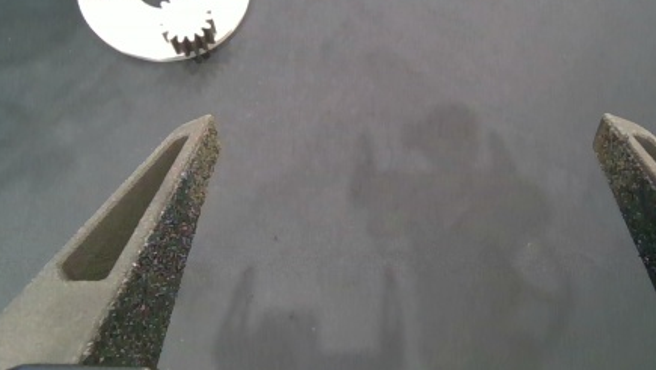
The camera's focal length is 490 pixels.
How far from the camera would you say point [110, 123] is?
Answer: approximately 38.8 cm
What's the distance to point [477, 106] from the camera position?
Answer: approximately 40.8 cm
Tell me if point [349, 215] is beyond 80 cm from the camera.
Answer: nope
